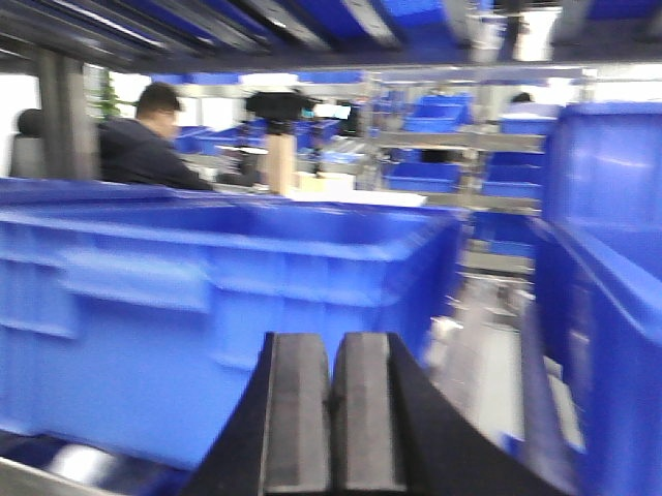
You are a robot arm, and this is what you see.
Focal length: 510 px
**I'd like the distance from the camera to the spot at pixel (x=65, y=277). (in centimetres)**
31.6 centimetres

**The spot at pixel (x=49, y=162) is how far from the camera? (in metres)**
1.112 metres

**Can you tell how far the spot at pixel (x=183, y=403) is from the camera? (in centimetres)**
33.3 centimetres

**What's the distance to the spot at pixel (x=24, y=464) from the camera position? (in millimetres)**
321 millimetres

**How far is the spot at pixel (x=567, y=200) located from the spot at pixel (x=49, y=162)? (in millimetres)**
1025 millimetres

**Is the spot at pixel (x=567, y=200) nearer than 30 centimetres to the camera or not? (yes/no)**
no

